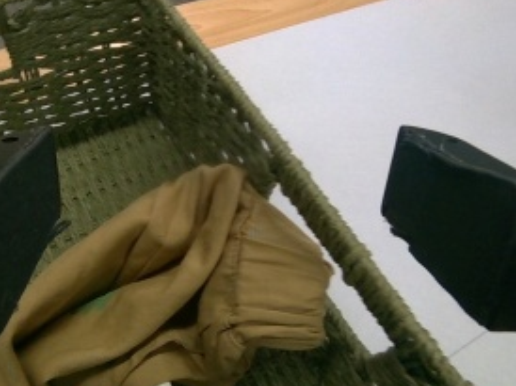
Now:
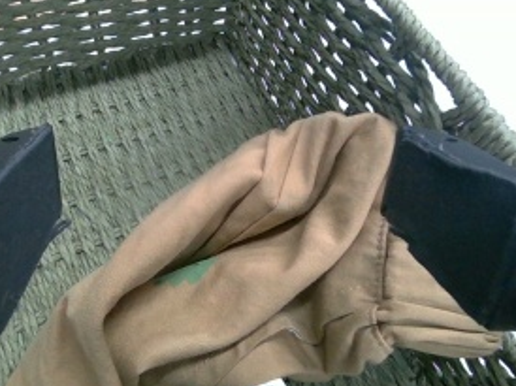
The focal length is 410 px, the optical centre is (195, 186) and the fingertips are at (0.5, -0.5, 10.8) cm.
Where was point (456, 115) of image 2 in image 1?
[273, 162]
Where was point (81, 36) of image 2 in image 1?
[26, 118]
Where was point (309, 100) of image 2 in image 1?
[209, 155]
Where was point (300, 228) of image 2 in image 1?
[183, 259]
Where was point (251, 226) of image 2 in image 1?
[149, 261]
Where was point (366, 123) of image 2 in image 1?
[223, 172]
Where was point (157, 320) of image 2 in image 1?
[67, 340]
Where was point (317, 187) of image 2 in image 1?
[196, 225]
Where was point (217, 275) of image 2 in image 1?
[117, 302]
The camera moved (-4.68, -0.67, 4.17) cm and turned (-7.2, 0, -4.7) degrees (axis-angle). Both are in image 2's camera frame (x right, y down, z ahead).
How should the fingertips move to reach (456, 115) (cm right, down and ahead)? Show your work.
Same point in image 1: (273, 162)
Lens distortion: small
Without the rotation = (273, 162) rotated by (7.2, 0, 4.7) degrees = (278, 116)
Disparity in x = 278 − 456 = -178 px
Pixels from centre = 278 − 195 = 83 px
Depth = (focal length × move right − pixels from centre × move ahead) ÷ disparity = (410 × (-4.68) − 83 × 4.17) ÷ (-178) = (-1918.8 − 346.11) ÷ (-178) = -2264.91 ÷ (-178) = 12.7 cm
Right of the camera = (x − centre x) × depth ÷ focal length = (456 − 195) × 12.7 ÷ 410 = 8.1 cm
Down from the camera = (y − centre y) × depth ÷ focal length = (115 − 186) × 12.7 ÷ 410 = -2.2 cm
From the fingertips = (right, down, depth) − fingertips = (8.1, -2.2, 12.7) − (0.5, -0.5, 10.8) = (7.6, -1.7, 1.9) cm
Is that point where the fingertips would close? no
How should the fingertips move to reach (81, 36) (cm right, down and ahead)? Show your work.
Same point in image 1: (26, 118)
Lens distortion: small
Without the rotation = (26, 118) rotated by (7.2, 0, 4.7) degrees = (29, 49)
Disparity in x = 29 − 81 = -52 px
Pixels from centre = 29 − 195 = -166 px
Depth = (focal length × move right − pixels from centre × move ahead) ÷ disparity = (410 × (-4.68) − (-166) × 4.17) ÷ (-52) = (-1918.8 − (-692.22)) ÷ (-52) = -1226.58 ÷ (-52) = 23.6 cm
Right of the camera = (x − centre x) × depth ÷ focal length = (81 − 195) × 23.6 ÷ 410 = -6.6 cm
Down from the camera = (y − centre y) × depth ÷ focal length = (36 − 186) × 23.6 ÷ 410 = -8.6 cm
From the fingertips = (right, down, depth) − fingertips = (-6.6, -8.6, 23.6) − (0.5, -0.5, 10.8) = (-7.1, -8.1, 12.8) cm
Is that point where the fingertips would close? no
